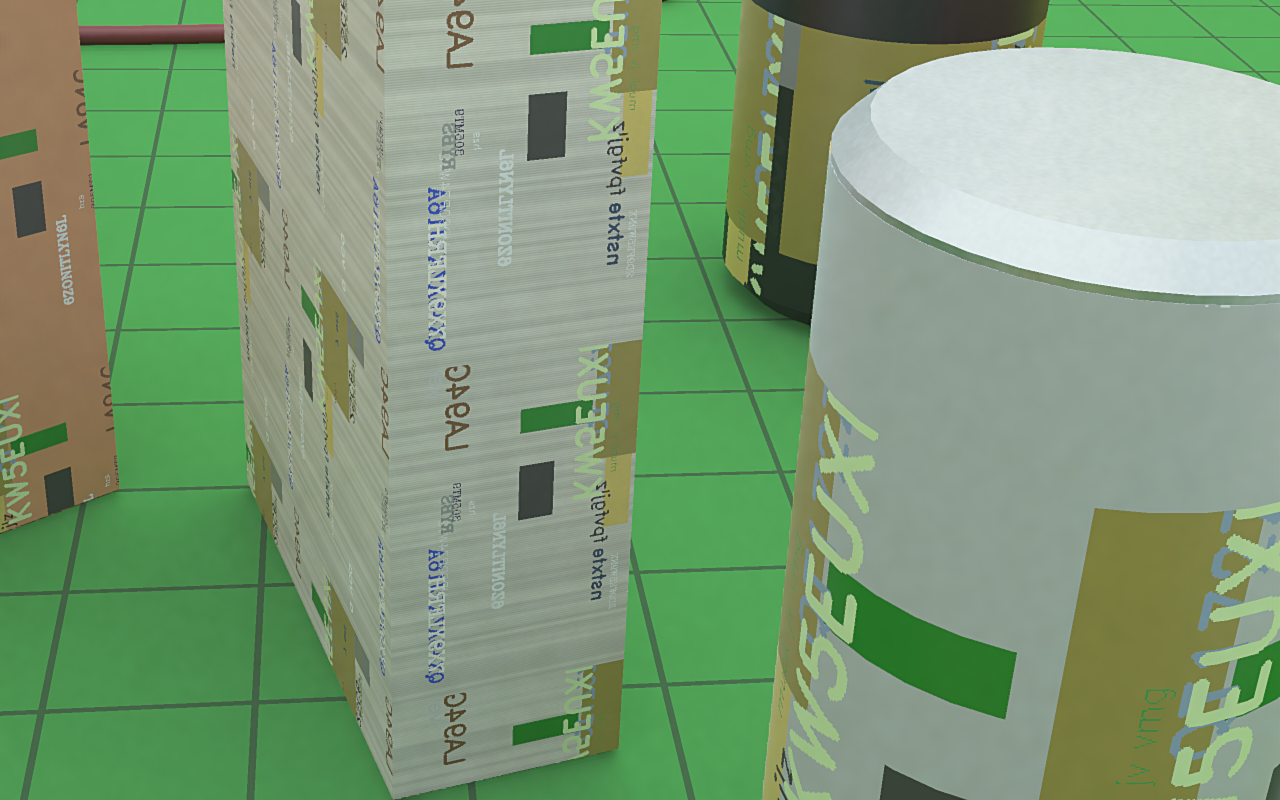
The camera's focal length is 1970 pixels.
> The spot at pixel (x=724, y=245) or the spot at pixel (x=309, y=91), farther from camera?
the spot at pixel (x=724, y=245)
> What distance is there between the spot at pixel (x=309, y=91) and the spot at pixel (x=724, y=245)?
around 0.192 m
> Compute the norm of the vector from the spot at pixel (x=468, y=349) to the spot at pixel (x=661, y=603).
around 0.097 m
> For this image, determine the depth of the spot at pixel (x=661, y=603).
around 0.348 m
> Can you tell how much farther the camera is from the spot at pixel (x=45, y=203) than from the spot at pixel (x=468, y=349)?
around 0.070 m
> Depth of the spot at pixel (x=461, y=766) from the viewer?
around 0.300 m
